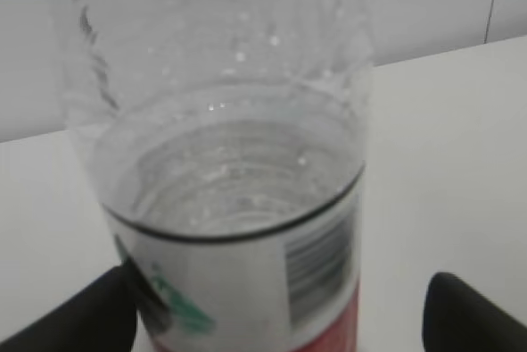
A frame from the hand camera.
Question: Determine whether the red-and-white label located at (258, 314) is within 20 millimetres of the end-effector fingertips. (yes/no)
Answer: No

